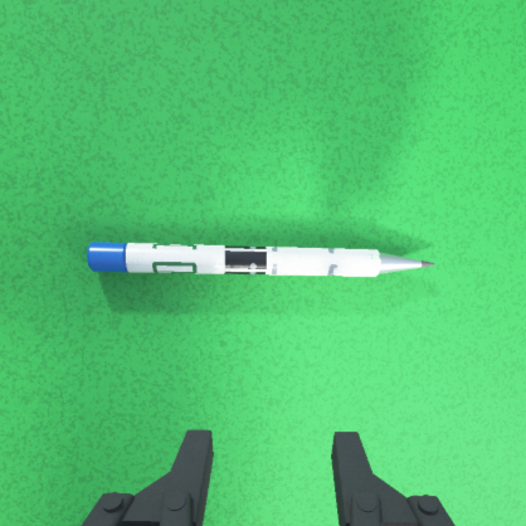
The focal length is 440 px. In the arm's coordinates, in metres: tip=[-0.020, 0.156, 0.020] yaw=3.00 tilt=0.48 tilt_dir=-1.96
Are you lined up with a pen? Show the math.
Pen: at (244, 259)
Going straight down, the gripper lands at: (260, 397)
Gap right in the image ≈ -0.008 m
Gap up in the image ≈ 0.054 m
Image right, in the arm's axes = (cos(yaw), sin(yaw)) = (cos(3.00), sin(3.00)) = (-0.990, 0.141)
Image up, in the arm's axes = (-sin(yaw), cos(yaw)) = (-0.141, -0.990)
Move = gap right * image right + gap up * image up = -0.008 * (-0.990, 0.141) + 0.054 * (-0.141, -0.990) = (0.000, -0.055) m
New position = tip + move = (-0.020, 0.156) + (0.000, -0.055) = (-0.020, 0.101) m
Length of the move = sqrt(0.000^2 + (-0.055)^2) = 0.055 m
Lined up (within 0.02 m)? 0.055 >= 0.02, so no
